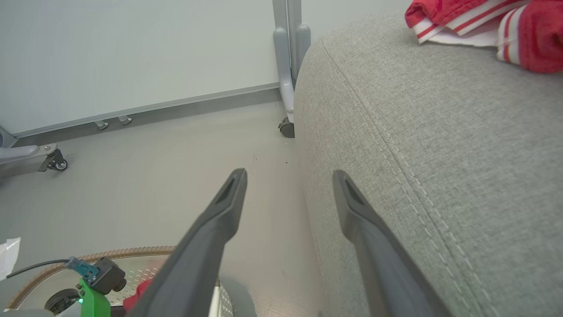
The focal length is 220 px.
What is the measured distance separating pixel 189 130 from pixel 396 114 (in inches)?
26.37

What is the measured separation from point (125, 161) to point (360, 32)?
0.700m

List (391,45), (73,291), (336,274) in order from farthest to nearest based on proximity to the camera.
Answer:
1. (73,291)
2. (391,45)
3. (336,274)

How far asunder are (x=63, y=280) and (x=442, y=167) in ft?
1.553

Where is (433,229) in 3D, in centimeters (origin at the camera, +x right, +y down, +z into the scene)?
(7.7, 3.6, 10.7)

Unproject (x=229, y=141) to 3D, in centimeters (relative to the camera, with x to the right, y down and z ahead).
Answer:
(-15.4, -5.1, 64.6)

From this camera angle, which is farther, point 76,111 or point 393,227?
point 76,111

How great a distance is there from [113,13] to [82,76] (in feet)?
0.720

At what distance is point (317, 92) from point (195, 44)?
50.0 centimetres

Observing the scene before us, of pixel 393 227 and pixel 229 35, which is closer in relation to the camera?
pixel 393 227

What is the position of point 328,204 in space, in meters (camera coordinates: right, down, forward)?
(0.041, 0.041, 0.190)

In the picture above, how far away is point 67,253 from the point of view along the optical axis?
0.463m

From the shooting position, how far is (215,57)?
0.619 meters

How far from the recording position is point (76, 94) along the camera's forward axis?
0.622 meters

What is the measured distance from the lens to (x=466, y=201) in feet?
0.338

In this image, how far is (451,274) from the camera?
0.095 meters

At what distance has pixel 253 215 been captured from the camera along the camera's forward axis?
47.9 centimetres

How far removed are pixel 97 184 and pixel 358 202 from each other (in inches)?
29.30

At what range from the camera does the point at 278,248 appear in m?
0.425

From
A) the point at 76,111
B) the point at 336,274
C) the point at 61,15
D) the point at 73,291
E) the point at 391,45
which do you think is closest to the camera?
the point at 336,274

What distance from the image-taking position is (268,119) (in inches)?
27.32

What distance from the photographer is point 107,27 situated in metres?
0.518

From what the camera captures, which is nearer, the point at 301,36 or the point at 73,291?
the point at 73,291
